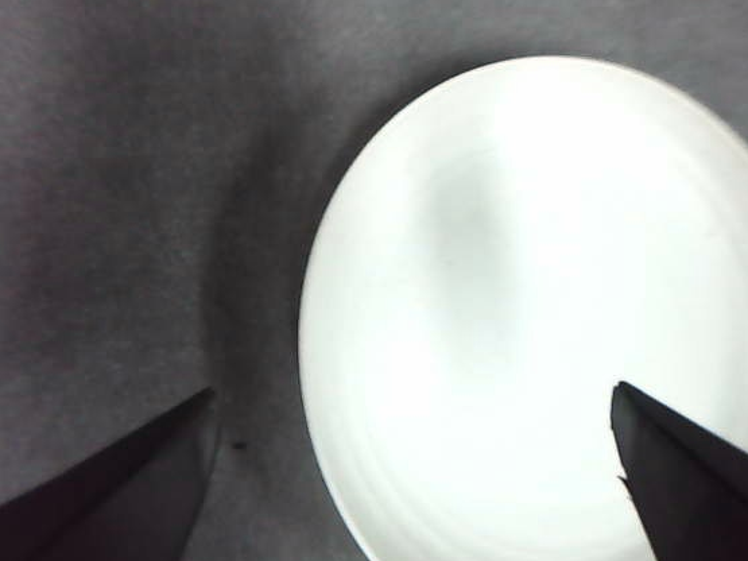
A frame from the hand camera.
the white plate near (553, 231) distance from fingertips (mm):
133
